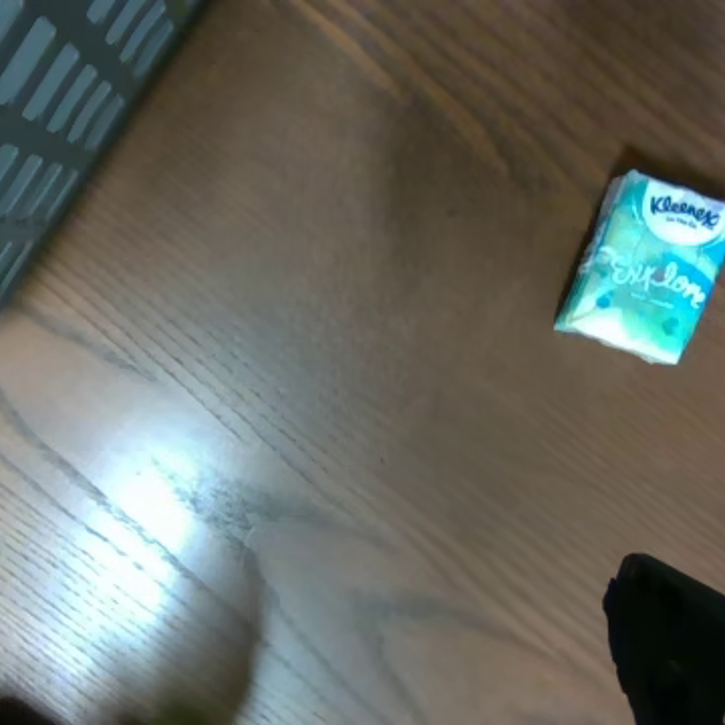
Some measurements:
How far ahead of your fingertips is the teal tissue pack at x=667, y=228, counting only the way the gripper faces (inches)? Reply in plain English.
The approach-axis offset between the TCP and the teal tissue pack at x=667, y=228 is 8.2 in.
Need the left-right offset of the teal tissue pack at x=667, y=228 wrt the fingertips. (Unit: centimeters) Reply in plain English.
With respect to the gripper tips, the lateral displacement of the teal tissue pack at x=667, y=228 is 16.5 cm to the right.
